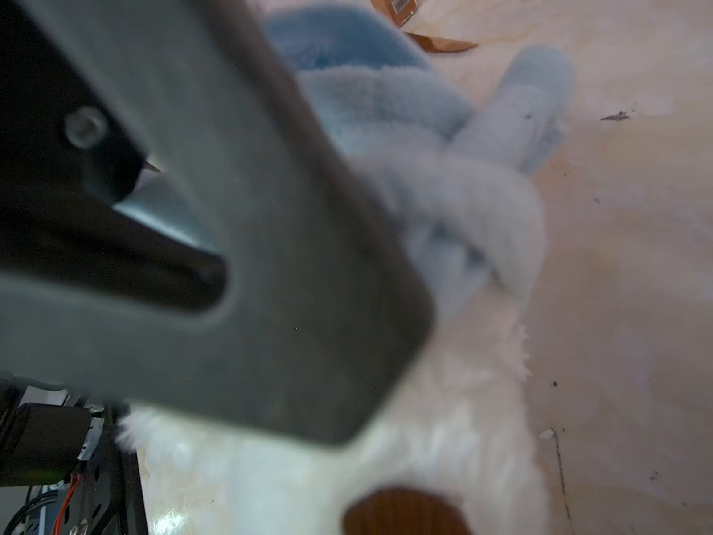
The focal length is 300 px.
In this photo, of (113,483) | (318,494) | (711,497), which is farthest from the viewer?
(113,483)

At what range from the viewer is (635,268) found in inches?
5.54

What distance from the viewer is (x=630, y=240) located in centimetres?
14.6

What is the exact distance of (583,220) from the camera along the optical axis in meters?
0.163

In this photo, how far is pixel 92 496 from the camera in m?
0.284

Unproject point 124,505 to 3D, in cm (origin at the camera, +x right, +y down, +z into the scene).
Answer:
(-19.6, 18.9, 27.6)

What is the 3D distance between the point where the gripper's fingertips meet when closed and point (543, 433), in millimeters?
95

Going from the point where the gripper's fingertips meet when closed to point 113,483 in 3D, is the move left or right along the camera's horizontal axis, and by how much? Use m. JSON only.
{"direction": "left", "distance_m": 0.214}

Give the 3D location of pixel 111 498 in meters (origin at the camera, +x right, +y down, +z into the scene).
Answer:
(-0.206, 0.183, 0.275)

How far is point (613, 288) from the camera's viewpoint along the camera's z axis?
14.3 centimetres

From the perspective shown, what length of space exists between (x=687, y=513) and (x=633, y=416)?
3.0 centimetres

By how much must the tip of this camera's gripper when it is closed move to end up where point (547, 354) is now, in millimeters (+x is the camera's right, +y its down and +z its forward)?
(92, -5, 52)

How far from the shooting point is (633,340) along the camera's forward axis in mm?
131

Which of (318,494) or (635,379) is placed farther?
(635,379)

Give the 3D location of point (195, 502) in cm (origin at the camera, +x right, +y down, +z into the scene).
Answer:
(-11.7, 16.1, 23.5)

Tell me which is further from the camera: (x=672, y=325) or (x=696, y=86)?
(x=696, y=86)

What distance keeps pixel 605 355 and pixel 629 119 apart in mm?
137

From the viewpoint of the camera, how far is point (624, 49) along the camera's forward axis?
19.1cm

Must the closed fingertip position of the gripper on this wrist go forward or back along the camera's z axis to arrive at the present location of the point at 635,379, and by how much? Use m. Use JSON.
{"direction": "forward", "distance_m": 0.030}

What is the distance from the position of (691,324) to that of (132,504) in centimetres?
39.6

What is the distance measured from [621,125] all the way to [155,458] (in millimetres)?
424

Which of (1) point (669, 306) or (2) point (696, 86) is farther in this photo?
(2) point (696, 86)

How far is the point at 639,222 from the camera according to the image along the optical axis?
14.7cm

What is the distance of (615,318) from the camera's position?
0.452 feet

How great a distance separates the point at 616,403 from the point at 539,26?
0.917ft

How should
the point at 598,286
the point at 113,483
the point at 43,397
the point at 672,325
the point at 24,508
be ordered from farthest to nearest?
1. the point at 24,508
2. the point at 43,397
3. the point at 113,483
4. the point at 598,286
5. the point at 672,325
